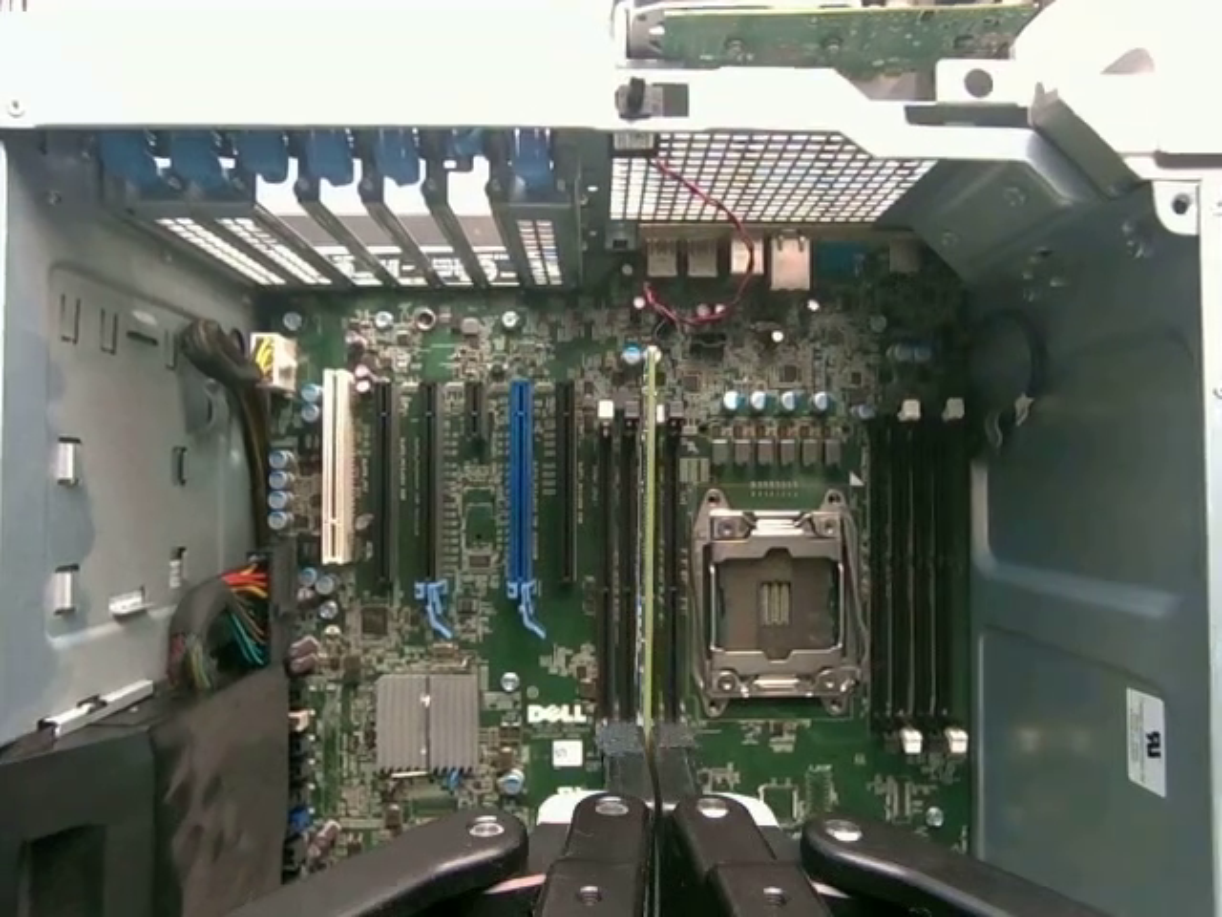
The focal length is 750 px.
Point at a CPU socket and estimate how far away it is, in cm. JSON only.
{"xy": [778, 625], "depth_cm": 34.4}
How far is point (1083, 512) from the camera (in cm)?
27.2
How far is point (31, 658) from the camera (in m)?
0.210
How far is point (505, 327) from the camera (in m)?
0.348
